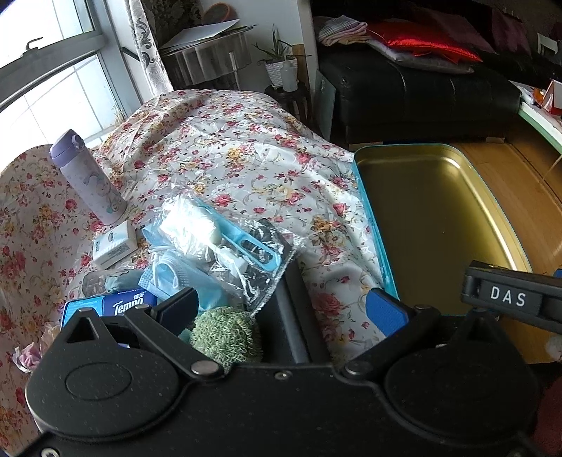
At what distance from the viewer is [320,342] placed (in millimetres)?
197

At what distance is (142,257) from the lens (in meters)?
0.32

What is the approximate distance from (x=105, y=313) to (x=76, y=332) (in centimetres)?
18.0

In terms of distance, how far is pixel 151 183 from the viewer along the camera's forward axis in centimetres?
43.0

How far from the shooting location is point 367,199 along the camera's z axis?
30.7cm

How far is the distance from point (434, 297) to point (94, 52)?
1.50 metres

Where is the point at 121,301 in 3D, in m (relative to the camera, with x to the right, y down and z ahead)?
(-0.156, 0.070, 0.211)

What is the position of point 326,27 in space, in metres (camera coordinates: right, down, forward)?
(0.211, -0.961, 0.973)

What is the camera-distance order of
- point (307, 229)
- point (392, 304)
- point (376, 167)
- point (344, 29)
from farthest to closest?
point (344, 29) → point (376, 167) → point (307, 229) → point (392, 304)

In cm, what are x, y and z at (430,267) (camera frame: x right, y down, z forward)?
(17.3, 4.5, 27.0)

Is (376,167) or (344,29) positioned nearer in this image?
(376,167)

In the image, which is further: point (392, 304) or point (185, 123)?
point (185, 123)

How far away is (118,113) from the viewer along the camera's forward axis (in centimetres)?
104.3

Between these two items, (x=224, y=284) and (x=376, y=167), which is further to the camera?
(x=376, y=167)

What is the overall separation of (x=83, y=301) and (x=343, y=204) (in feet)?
1.16

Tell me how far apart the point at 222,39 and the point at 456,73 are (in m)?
0.89

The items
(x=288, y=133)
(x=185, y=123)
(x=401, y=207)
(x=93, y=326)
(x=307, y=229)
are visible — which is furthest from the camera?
(x=185, y=123)

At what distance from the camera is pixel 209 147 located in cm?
46.6

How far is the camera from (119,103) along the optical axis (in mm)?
1057

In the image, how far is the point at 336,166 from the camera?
393mm

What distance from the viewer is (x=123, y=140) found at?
1.753ft

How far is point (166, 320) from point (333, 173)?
1.104ft

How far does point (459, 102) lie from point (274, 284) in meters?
1.09
